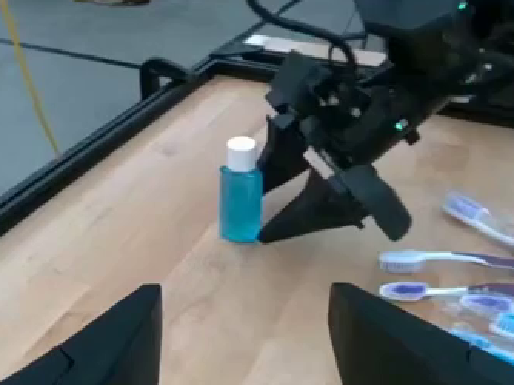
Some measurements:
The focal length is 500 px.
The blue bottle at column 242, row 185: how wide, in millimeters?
about 33 millimeters
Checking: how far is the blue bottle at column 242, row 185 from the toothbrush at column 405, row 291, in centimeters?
about 14.1 centimeters
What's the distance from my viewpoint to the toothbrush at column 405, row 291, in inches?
about 14.0 inches
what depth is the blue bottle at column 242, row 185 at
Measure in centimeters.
about 38.8 centimeters
